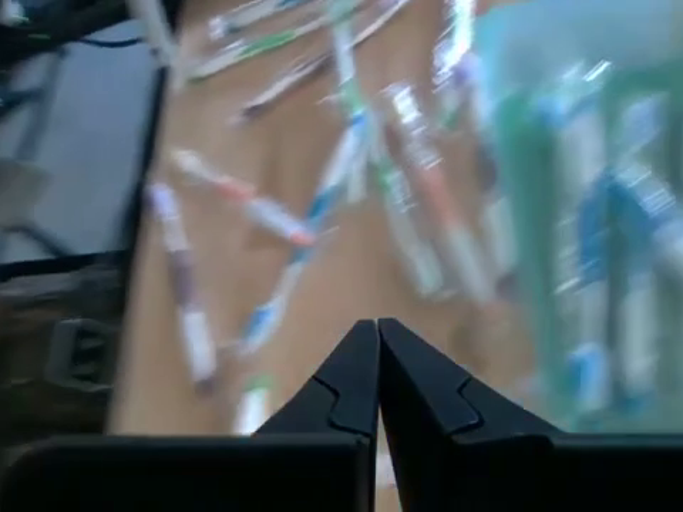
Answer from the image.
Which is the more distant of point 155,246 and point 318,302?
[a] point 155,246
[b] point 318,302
a
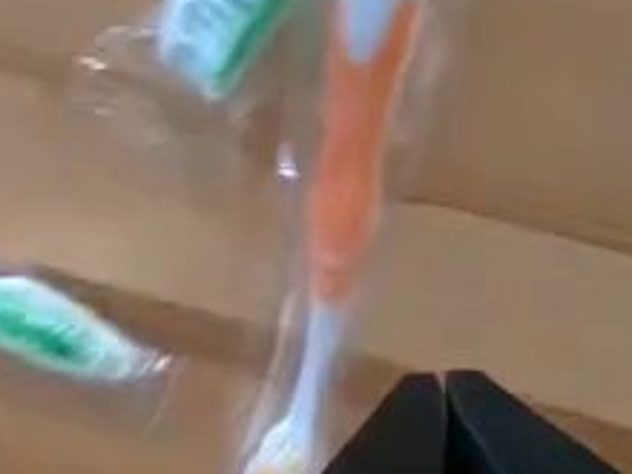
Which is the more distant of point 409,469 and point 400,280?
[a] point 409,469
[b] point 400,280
b
